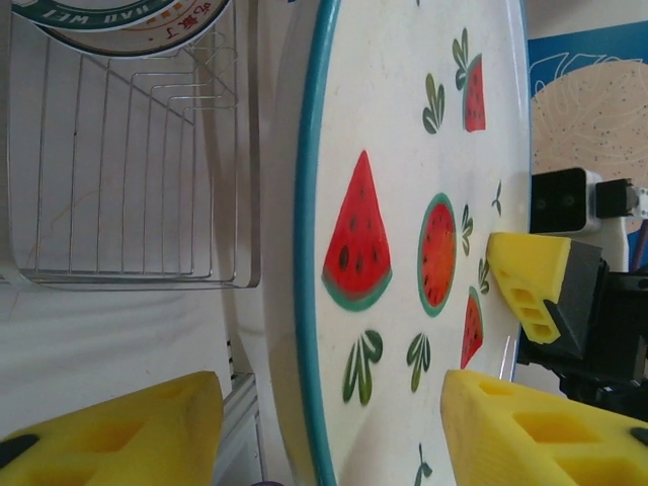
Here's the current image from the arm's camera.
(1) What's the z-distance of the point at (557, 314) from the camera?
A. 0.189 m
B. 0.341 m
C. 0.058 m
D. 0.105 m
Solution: A. 0.189 m
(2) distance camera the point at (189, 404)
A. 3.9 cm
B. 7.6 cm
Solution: B. 7.6 cm
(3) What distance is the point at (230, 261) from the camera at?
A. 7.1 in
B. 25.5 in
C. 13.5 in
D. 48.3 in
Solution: B. 25.5 in
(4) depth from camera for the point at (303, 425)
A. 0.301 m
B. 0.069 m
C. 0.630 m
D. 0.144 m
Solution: B. 0.069 m
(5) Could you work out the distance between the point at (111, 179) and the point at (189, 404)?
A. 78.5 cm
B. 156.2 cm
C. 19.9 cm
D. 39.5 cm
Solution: D. 39.5 cm
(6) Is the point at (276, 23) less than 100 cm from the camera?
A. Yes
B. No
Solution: A. Yes
